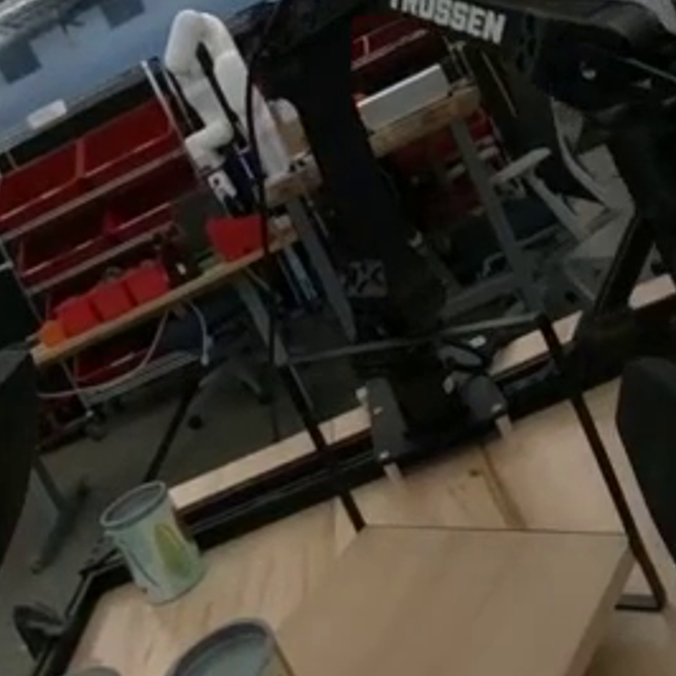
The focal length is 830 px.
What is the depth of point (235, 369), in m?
3.69
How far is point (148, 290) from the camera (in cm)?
335.9
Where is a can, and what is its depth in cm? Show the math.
Pixel: (143, 527)
Edge pixels: (127, 492), (179, 596)
Apparent size = √((179 - 127)² + (596 - 492)²) = 116 px
True size ≈ 10.3 cm
Distance = focal length · true size / apparent size = 830 · 10.3 / 116 = 73.7 cm
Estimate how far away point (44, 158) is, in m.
4.68
